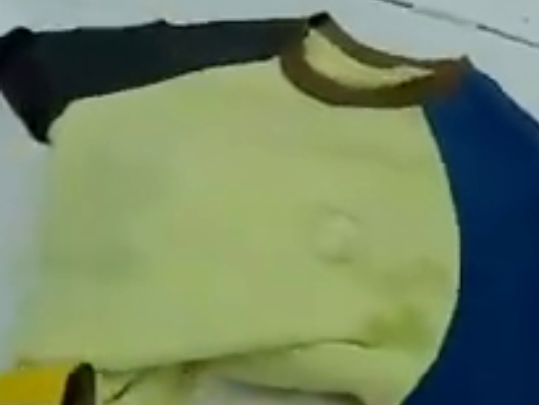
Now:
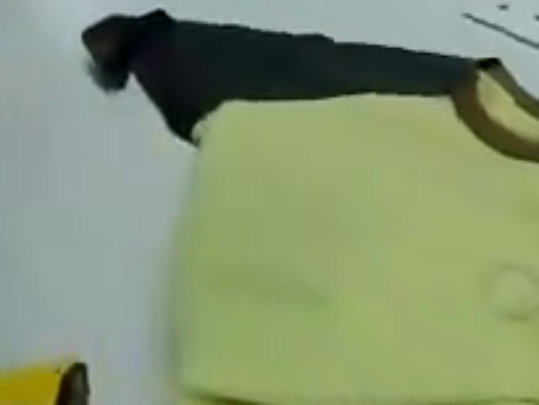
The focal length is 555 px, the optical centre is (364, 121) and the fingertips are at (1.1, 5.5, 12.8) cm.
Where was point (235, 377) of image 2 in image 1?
[75, 348]
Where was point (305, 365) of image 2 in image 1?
[139, 329]
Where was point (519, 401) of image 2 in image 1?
[338, 341]
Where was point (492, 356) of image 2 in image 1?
[316, 299]
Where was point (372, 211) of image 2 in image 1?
[200, 179]
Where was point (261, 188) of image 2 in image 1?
[104, 173]
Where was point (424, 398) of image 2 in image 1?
[247, 346]
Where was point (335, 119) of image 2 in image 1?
[170, 98]
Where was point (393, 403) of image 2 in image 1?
[217, 354]
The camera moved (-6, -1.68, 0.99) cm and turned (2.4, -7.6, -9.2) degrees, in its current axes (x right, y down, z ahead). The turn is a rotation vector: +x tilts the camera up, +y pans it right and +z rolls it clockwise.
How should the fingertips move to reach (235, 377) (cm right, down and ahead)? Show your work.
Same point in image 1: (75, 348)
Lens distortion: too large to triangulate
Depth ≈ 19.1 cm
Right of the camera ≈ -4.9 cm
Down from the camera ≈ 9.7 cm
From the fingertips = (right, down, depth) - fingertips = (-4.9, 9.7, 19.1) - (1.1, 5.5, 12.8) = (-6.0, 4.2, 6.3) cm
Between the fingers? no
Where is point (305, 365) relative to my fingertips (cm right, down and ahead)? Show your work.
Same point in image 1: (139, 329)
Lens distortion: too large to triangulate
Depth ≈ 20.2 cm
Right of the camera ≈ -2.3 cm
Down from the camera ≈ 9.6 cm
From the fingertips = (right, down, depth) - fingertips = (-2.3, 9.6, 20.2) - (1.1, 5.5, 12.8) = (-3.4, 4.1, 7.4) cm
Between the fingers? no
